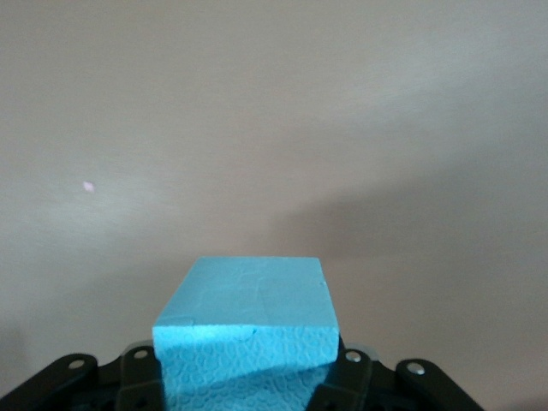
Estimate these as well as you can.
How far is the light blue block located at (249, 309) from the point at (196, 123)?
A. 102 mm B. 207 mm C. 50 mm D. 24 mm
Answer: B. 207 mm
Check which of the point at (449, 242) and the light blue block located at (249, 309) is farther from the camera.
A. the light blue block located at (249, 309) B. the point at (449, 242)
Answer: B. the point at (449, 242)
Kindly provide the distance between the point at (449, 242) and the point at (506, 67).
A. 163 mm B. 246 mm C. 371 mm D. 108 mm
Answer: A. 163 mm
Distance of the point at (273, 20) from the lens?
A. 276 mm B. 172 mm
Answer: A. 276 mm
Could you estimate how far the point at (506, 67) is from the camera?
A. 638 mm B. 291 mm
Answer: B. 291 mm
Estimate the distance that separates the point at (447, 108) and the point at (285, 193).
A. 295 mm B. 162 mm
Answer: B. 162 mm
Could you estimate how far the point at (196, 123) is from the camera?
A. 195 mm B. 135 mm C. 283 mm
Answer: C. 283 mm
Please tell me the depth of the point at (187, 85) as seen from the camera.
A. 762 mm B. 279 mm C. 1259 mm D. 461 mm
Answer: B. 279 mm
